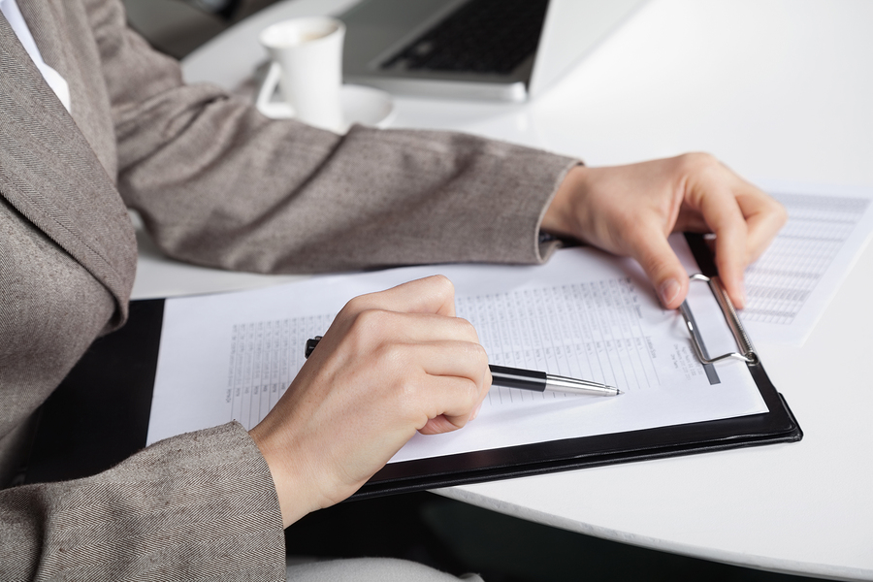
### Is the camera more than 900 millimetres away from the white paper at (511, 331)? (Y/N)
N

### Which of the black clipboard at (129, 380) and the white saucer is at the greater distance from the camera? Answer in a sentence.
Of the black clipboard at (129, 380) and the white saucer, the more remote from the camera is the white saucer.

### how far between the white coffee cup at (306, 69) and the black ballpoint pen at (527, 379)
[mm] Answer in a sentence.
The black ballpoint pen at (527, 379) lies at a distance from the white coffee cup at (306, 69) of about 324 millimetres.

### I'd like the distance from the camera to the black ballpoint pen. [mm] Answer in a sentence.
The distance from the camera to the black ballpoint pen is 510 millimetres.

### Out of the spot at (407, 188) and the spot at (805, 89), which one is the farther away? Answer in a sentence.
Between the spot at (407, 188) and the spot at (805, 89), the one lying at greater depth is the spot at (805, 89).

### I'm trying to figure out if the spot at (710, 274) or the spot at (532, 105) is closer to the camera. Which? Answer in a sentence.
In the depth comparison of the spot at (710, 274) and the spot at (532, 105), the closer one is the spot at (710, 274).

